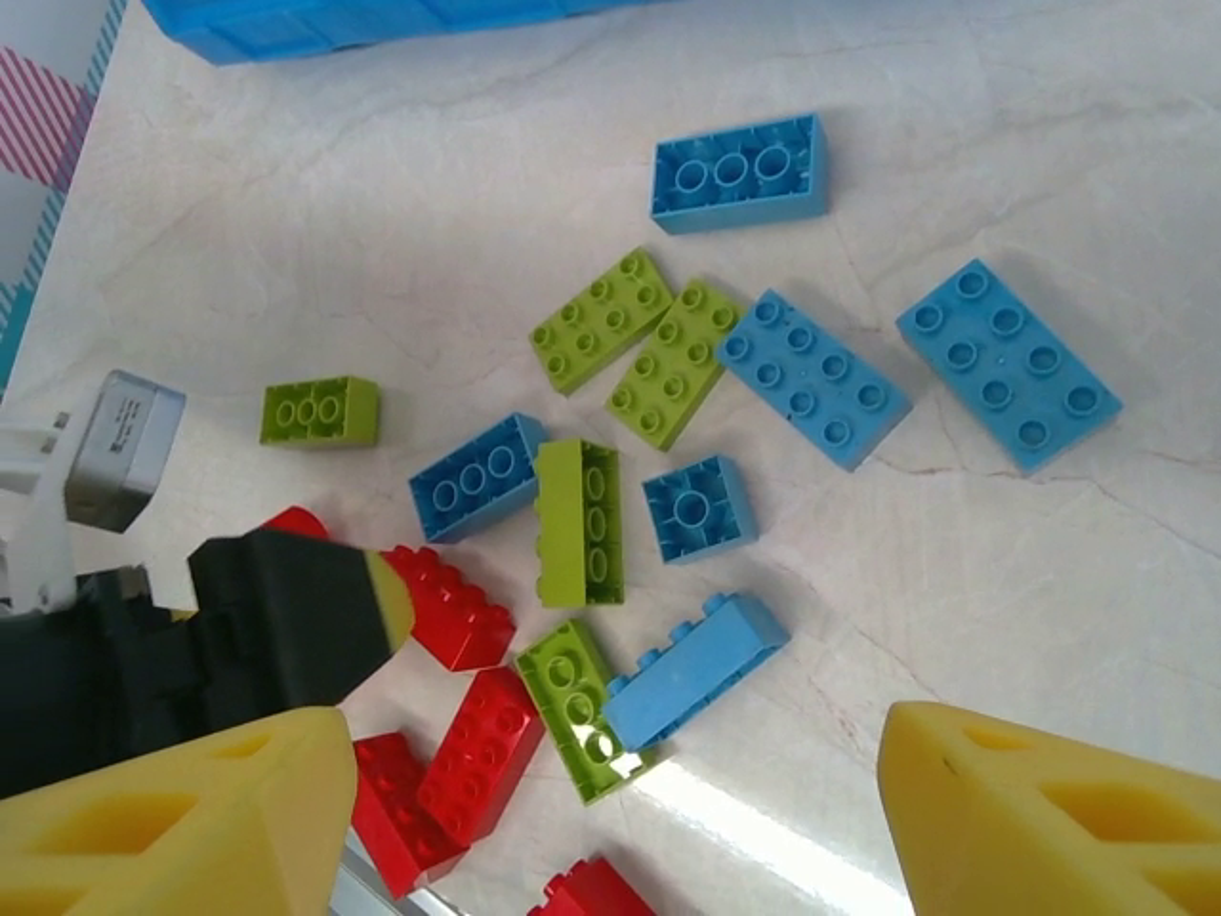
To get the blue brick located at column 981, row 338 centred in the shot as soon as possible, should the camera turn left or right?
right
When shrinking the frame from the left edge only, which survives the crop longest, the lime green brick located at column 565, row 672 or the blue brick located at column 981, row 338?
the blue brick
